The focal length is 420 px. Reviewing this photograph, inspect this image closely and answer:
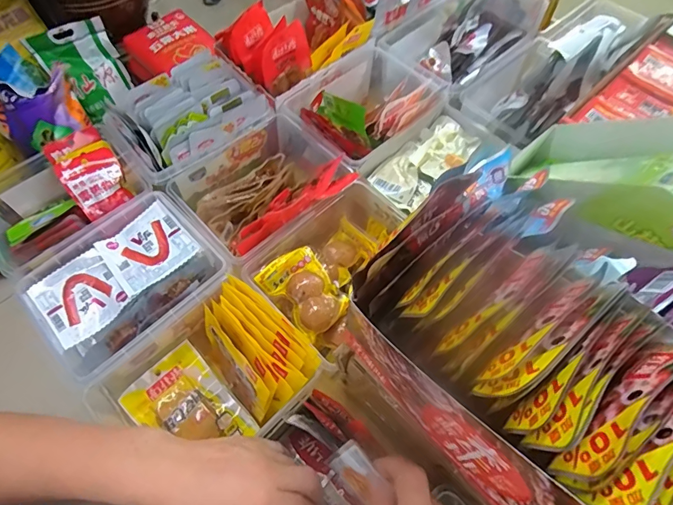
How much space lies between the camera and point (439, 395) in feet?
0.804

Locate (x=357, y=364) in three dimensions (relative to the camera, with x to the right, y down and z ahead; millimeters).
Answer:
(17, 96, 359)

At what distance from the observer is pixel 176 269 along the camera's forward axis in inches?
18.47

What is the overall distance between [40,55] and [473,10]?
5.028ft

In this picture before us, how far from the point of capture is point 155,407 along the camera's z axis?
446mm

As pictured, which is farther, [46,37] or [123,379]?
[46,37]

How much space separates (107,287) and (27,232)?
0.459 ft

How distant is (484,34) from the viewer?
67.4cm

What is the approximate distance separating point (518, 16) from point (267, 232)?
0.541 meters

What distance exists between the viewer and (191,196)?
0.588 metres

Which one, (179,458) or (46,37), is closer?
(179,458)

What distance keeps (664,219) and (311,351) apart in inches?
11.26

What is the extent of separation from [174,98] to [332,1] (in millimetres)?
300

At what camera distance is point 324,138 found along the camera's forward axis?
0.558 meters

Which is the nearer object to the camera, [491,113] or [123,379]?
[123,379]

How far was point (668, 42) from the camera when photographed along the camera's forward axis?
468 mm

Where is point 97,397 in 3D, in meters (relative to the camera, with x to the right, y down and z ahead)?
(-0.250, 0.152, 0.416)

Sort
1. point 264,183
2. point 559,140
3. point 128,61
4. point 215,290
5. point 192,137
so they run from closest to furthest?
point 559,140
point 215,290
point 192,137
point 264,183
point 128,61

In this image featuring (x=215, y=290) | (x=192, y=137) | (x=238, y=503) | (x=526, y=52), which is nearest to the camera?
(x=238, y=503)

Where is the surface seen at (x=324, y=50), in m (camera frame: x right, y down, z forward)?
(-0.019, -0.291, 0.600)

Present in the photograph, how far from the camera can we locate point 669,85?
1.457 feet

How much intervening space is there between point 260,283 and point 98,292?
183 millimetres

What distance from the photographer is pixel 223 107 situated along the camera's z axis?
0.553 metres
